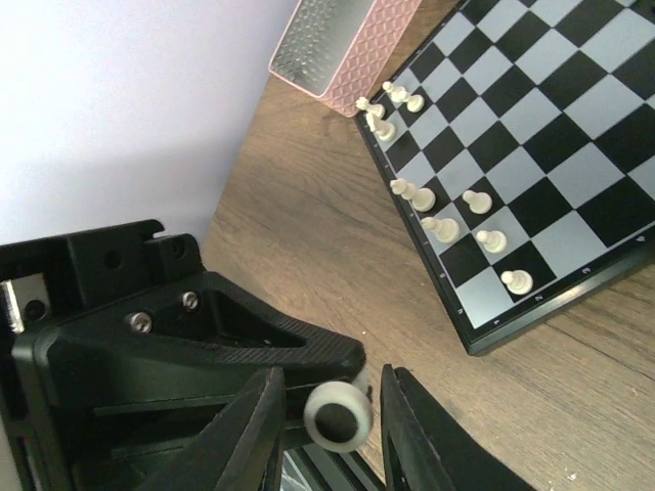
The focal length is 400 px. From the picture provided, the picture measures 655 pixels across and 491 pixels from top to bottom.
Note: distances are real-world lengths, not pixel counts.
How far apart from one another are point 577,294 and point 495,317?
52mm

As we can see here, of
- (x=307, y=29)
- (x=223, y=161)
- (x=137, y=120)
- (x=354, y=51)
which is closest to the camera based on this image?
(x=354, y=51)

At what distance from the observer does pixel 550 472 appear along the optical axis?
239mm

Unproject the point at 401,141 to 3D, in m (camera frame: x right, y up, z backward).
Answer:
(0.071, 0.097, -0.374)

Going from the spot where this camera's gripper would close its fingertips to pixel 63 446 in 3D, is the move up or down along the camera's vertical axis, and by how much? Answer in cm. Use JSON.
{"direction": "down", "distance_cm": 1.8}

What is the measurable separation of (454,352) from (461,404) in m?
0.037

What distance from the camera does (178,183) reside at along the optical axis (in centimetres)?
70.4

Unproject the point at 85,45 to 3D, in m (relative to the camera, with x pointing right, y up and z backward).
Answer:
(-0.345, 0.287, -0.567)

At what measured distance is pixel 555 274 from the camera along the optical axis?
249mm

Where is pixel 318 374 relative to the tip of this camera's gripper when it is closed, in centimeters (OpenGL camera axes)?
(-0.3, 0.3, -0.2)

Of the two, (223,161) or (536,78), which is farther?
(223,161)

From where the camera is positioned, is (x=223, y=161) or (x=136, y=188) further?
(x=223, y=161)

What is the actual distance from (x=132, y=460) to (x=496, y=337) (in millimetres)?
234

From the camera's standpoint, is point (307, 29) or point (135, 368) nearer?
point (135, 368)

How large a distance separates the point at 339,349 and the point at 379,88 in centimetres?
39.7

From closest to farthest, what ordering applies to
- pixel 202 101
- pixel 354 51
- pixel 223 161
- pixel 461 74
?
pixel 461 74 < pixel 354 51 < pixel 202 101 < pixel 223 161

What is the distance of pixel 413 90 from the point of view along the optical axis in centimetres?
37.9

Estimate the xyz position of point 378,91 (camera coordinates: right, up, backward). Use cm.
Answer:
(5.5, 16.1, -41.7)

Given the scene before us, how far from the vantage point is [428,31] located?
406 mm

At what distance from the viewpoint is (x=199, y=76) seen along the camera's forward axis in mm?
664

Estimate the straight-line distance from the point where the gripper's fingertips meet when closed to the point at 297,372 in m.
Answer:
0.009

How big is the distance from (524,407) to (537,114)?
7.94 inches

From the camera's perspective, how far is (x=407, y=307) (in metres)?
0.346

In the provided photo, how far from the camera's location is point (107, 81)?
59.7 cm

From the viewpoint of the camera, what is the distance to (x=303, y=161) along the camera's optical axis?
522mm

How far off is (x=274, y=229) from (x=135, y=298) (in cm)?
41.0

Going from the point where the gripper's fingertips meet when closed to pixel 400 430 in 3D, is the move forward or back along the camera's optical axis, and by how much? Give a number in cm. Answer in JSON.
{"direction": "back", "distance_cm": 2.0}
